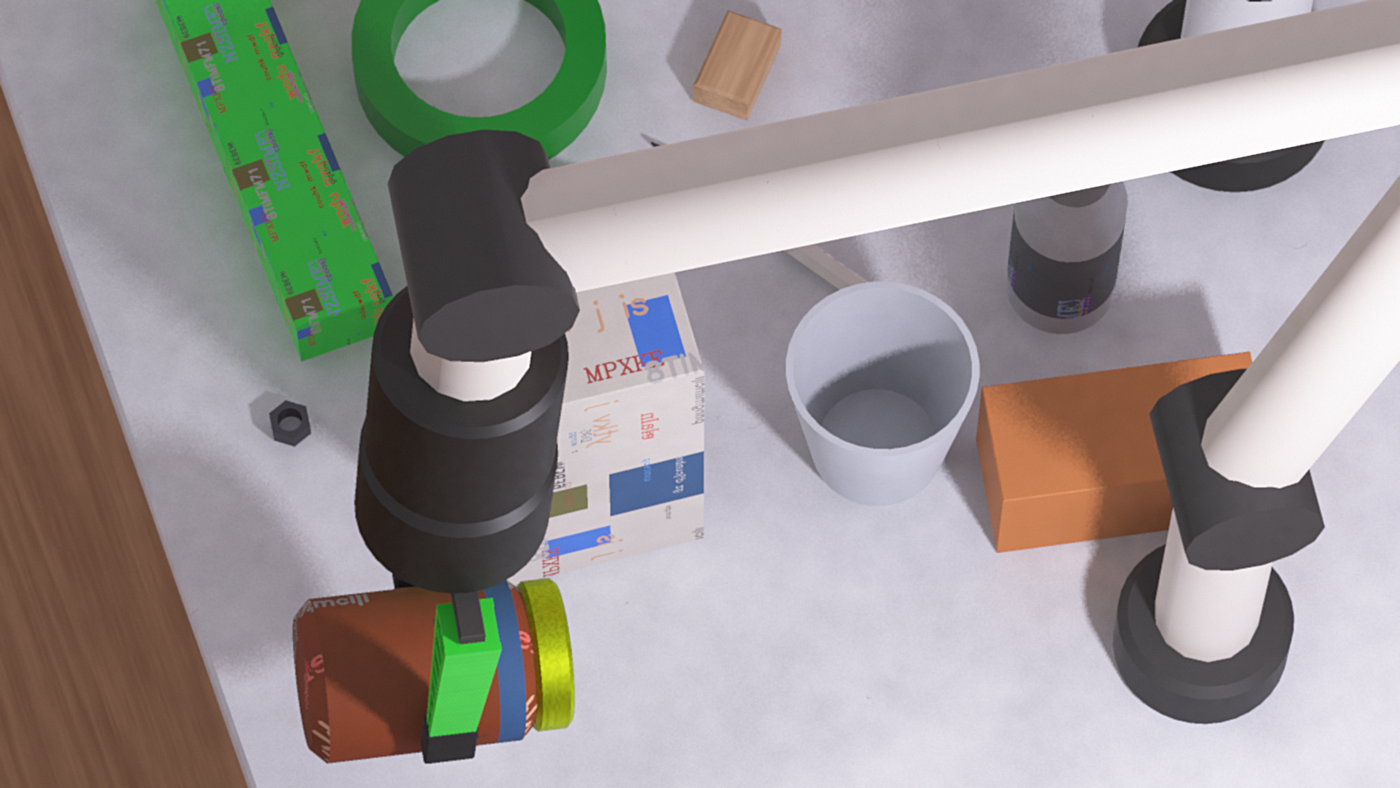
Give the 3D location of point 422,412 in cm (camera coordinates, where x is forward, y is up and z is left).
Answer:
(193.3, -0.6, 9.7)

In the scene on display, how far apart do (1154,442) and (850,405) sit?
139 mm

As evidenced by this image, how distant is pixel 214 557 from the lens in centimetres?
232.5

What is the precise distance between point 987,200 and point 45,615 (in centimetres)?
152.8

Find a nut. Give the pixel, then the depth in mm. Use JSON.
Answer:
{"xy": [286, 412], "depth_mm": 2348}

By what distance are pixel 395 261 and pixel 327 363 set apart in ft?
0.184

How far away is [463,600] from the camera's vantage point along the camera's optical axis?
6.684 feet

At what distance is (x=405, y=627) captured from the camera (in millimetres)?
2139

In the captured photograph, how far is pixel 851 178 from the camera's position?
1.858 meters

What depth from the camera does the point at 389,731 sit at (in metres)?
2.140

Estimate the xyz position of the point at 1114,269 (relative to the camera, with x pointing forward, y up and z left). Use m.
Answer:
(2.340, 0.053, -0.175)

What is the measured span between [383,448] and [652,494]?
319 mm

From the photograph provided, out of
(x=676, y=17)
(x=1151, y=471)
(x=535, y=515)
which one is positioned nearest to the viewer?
(x=535, y=515)

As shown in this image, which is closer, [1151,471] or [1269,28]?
[1269,28]

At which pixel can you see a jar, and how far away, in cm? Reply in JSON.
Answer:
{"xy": [390, 664], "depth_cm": 213.3}

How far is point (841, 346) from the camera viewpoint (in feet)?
7.614

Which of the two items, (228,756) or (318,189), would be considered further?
(228,756)

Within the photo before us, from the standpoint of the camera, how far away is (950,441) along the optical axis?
2290 mm

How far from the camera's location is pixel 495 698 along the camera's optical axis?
2.142 meters
